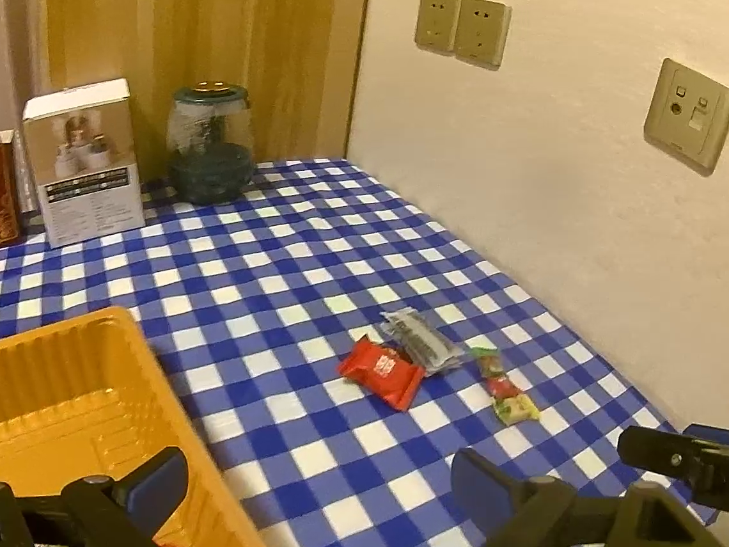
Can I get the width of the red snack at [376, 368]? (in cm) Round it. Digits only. 4
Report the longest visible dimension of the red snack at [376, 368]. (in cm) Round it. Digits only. 7
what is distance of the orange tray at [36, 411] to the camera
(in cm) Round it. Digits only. 36
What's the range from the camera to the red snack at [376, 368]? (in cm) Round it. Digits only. 40
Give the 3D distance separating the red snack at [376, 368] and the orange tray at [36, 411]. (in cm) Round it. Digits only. 30
